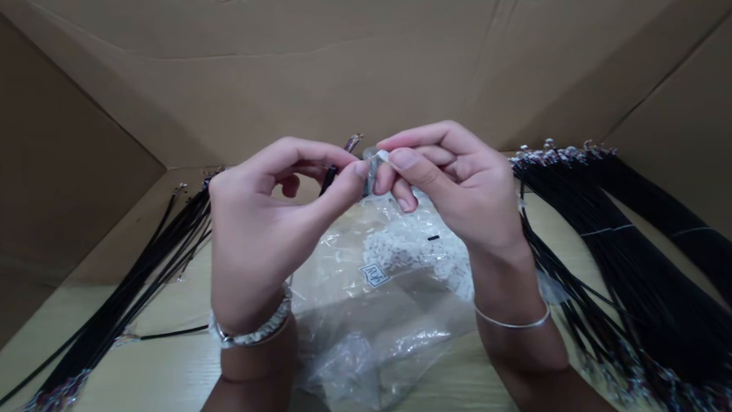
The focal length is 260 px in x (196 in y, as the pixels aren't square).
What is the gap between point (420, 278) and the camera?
413mm

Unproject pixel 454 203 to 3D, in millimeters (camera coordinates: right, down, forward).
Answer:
(51, -3, 148)

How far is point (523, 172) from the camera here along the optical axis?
0.541 meters

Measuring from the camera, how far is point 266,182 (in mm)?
129

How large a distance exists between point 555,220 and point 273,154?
0.547 meters

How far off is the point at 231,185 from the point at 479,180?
0.442 feet

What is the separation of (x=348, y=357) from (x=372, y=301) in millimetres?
86

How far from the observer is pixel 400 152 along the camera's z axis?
144 millimetres

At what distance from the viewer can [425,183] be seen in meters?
0.149

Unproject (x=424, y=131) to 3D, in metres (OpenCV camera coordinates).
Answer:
(0.034, -0.058, 0.143)

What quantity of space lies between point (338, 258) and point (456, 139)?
1.145 ft

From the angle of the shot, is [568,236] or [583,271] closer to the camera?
[583,271]

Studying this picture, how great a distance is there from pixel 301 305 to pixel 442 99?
0.548 m

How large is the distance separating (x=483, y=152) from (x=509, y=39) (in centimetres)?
44.1

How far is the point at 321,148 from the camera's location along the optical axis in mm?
140

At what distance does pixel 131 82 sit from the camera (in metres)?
0.407

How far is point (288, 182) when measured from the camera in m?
0.183

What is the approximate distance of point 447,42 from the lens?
1.258 ft

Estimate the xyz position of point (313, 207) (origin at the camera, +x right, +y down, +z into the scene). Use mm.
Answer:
(-28, 0, 136)
